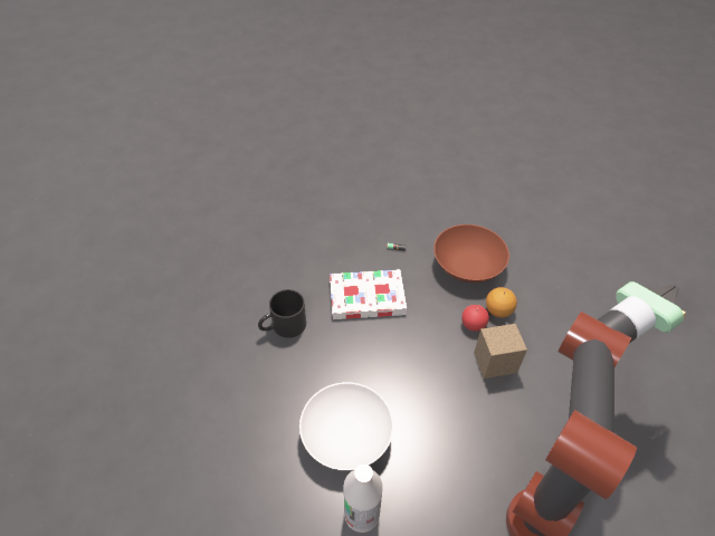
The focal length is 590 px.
Of the pair the book near 368,294 and the bowl near 346,426, the one farther out is the book.
The camera is separated from the box near 499,351 by 1.26 m.
The camera sees the mug near 286,307 at a depth of 1.43 m.
Relative to the camera, the spot at 648,346 sits at a depth of 1.39 m.
